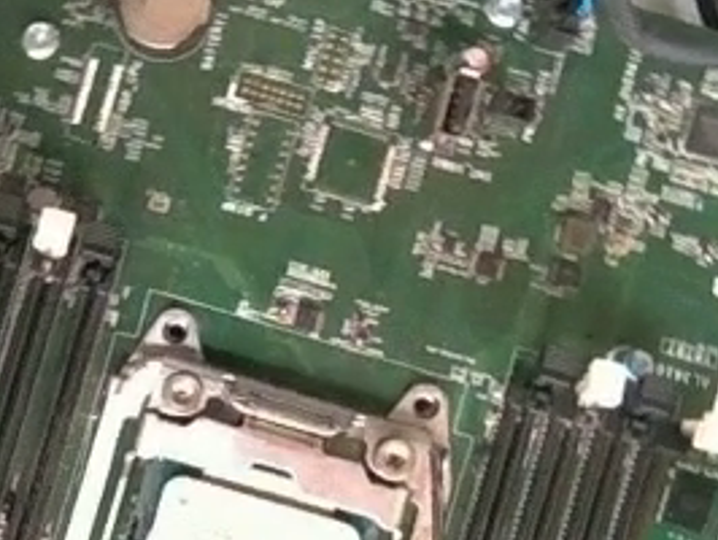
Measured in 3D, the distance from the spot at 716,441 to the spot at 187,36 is 134 mm.
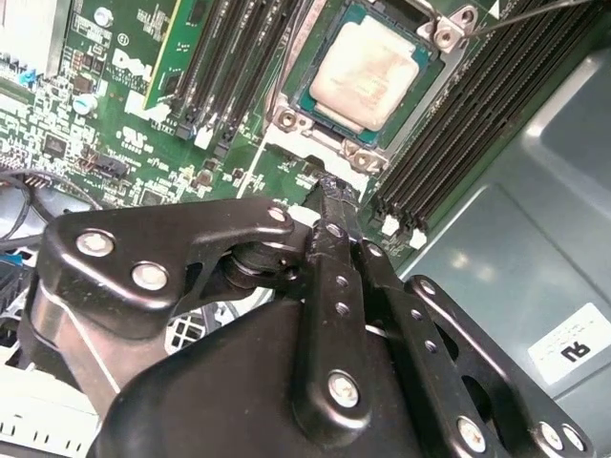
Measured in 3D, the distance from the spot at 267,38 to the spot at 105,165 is 117 mm.
